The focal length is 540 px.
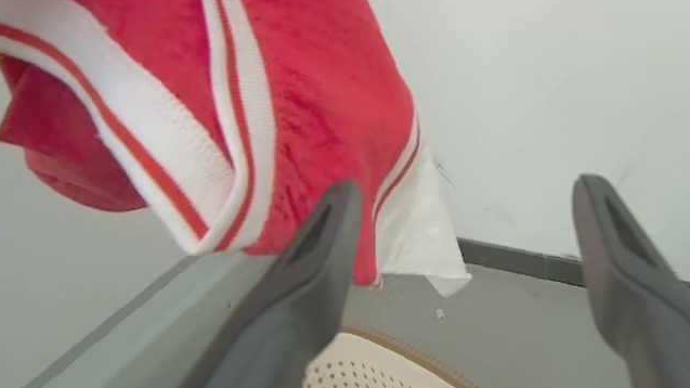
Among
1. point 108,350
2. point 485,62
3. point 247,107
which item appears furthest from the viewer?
point 108,350

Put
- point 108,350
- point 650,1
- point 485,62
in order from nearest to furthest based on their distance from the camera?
point 650,1 → point 485,62 → point 108,350

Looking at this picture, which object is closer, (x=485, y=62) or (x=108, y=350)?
(x=485, y=62)

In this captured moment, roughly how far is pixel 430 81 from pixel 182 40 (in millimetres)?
578

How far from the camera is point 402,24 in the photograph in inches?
25.84

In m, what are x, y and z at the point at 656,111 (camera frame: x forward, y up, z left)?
(0.535, 0.091, -0.340)

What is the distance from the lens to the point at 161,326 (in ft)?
2.794

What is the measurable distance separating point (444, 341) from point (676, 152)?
383mm

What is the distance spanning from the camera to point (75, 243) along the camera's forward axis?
72.1 centimetres

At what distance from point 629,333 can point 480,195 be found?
0.684 meters

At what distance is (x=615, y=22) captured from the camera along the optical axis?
0.509m

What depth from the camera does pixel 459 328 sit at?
28.93 inches

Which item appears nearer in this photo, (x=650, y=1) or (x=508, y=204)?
(x=650, y=1)

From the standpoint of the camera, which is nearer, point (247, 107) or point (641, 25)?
point (247, 107)

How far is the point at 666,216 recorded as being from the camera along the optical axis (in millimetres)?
598

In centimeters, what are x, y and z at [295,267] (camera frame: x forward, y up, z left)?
(8.9, -1.2, 0.8)

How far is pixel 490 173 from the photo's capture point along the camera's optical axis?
0.713 meters

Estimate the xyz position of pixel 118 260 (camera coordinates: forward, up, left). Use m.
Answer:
(0.772, -0.087, 0.294)

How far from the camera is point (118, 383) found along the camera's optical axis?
0.796 m

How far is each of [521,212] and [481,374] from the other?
222 mm

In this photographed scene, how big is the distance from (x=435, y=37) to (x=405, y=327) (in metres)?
0.400

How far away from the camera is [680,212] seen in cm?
58.6
